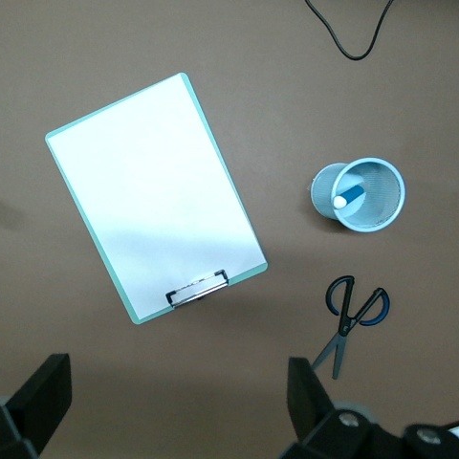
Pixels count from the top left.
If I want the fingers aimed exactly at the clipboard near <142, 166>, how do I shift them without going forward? Translate 7.9 cm to the left and 10.9 cm up.
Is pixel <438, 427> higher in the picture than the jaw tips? No.
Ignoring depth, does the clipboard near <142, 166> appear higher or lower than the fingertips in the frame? In the frame, the clipboard near <142, 166> appears higher than the fingertips.
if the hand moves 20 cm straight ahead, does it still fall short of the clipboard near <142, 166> Yes.
